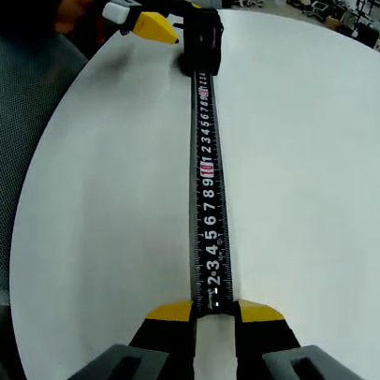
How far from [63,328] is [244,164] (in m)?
0.219

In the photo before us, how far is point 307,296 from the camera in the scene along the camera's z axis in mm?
113

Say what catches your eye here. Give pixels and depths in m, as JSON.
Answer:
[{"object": "blade", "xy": [208, 165], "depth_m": 0.151}, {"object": "case", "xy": [199, 49], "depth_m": 0.188}]

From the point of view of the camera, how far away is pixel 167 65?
0.799ft

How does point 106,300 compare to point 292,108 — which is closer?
point 106,300

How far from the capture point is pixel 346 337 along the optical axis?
0.090 metres

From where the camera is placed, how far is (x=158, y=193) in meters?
0.158

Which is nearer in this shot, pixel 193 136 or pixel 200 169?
pixel 200 169

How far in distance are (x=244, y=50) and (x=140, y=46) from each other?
0.187m

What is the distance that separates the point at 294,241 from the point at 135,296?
0.415 ft

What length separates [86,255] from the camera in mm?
142

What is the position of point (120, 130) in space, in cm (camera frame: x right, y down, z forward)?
(-7.2, -6.3, 19.3)

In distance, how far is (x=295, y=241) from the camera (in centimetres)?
13.1

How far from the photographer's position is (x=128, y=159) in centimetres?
17.6

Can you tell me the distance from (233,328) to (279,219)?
8.8 centimetres

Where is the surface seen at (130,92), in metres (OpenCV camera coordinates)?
(-0.077, -0.124, 0.222)

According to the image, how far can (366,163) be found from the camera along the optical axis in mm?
153
